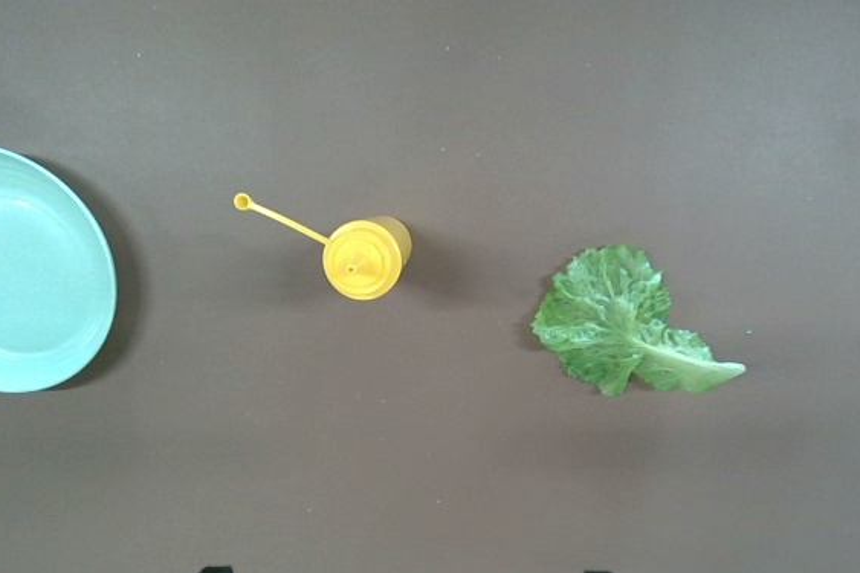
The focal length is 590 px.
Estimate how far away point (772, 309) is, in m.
0.507
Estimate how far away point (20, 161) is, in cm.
45.1
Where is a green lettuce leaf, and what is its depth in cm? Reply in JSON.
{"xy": [604, 312], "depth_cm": 48.9}
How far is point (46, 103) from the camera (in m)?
0.460
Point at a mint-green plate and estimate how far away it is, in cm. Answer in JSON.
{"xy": [37, 260], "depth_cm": 48.5}
